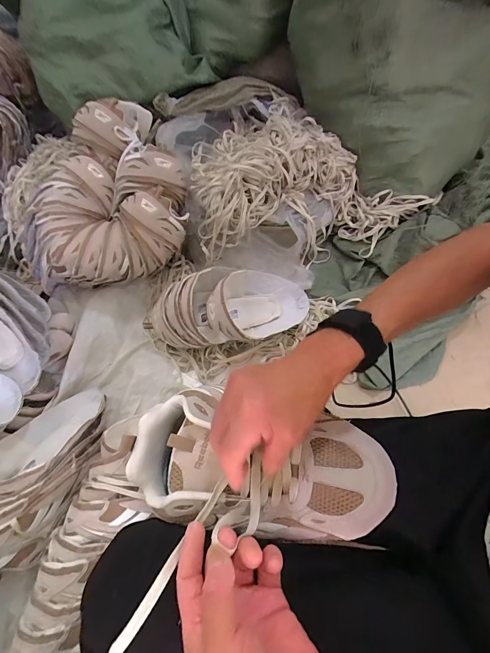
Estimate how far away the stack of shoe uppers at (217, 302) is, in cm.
69.2
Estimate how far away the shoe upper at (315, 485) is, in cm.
28.1
